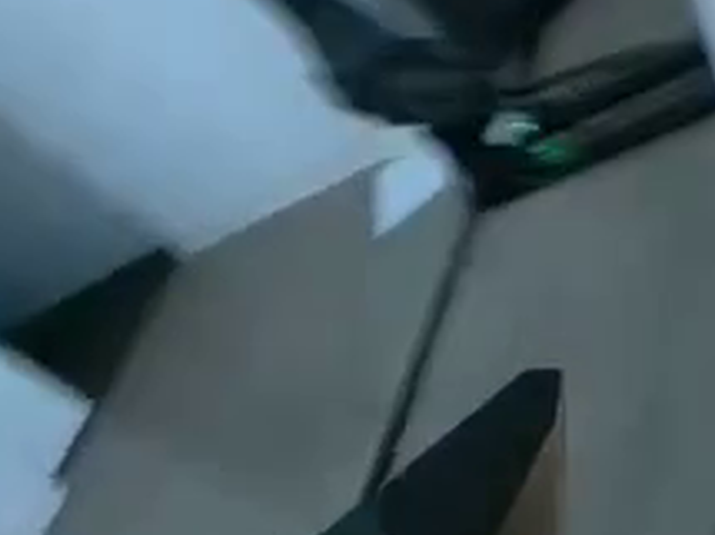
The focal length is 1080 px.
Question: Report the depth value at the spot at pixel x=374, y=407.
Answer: 254.5 cm

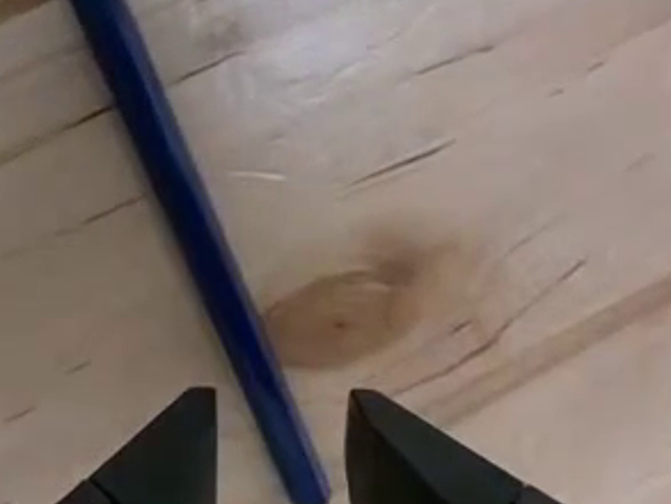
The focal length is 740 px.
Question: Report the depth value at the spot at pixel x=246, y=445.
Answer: 12.7 cm

